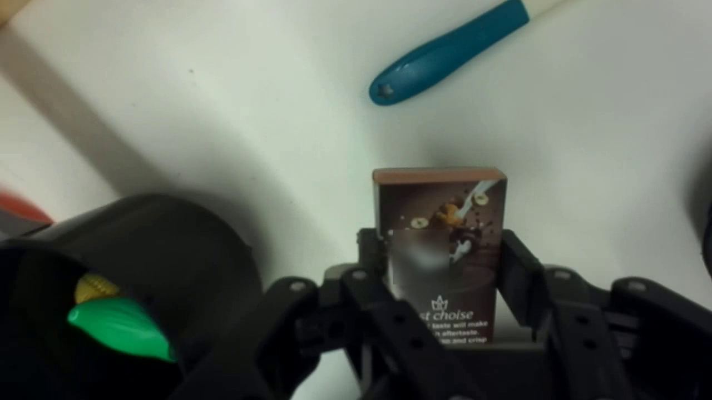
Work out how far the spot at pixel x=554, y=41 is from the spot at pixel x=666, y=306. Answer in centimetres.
Best guess: 12.0 cm.

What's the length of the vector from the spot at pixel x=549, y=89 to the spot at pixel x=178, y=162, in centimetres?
Around 18.8 cm, point to point.

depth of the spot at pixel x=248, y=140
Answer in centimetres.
The camera is 20.9 cm from the spot at pixel x=248, y=140.

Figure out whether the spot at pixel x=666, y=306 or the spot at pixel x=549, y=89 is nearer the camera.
The spot at pixel x=666, y=306.

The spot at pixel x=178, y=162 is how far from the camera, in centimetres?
The camera is 21.8 cm from the spot at pixel x=178, y=162.

